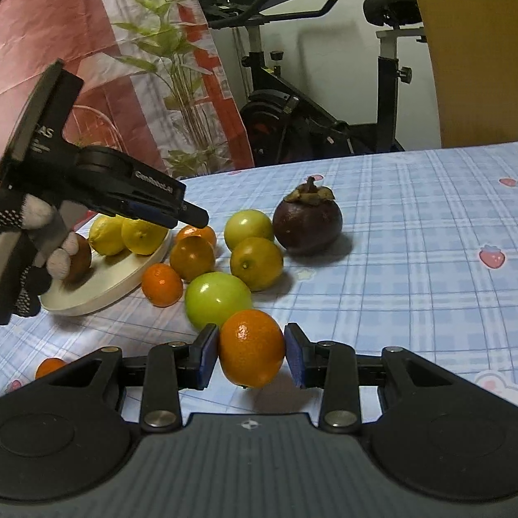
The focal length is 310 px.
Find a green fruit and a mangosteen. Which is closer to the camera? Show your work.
Green fruit: pixel (218, 299), depth ≈ 20.7 cm
Mangosteen: pixel (308, 220), depth ≈ 24.4 cm
Depths: 20.7 < 24.4
Closer: green fruit
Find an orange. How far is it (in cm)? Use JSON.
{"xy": [252, 347], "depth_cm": 12.6}
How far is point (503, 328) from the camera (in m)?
0.143
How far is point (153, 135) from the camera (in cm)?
99.1
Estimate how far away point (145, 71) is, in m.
0.891
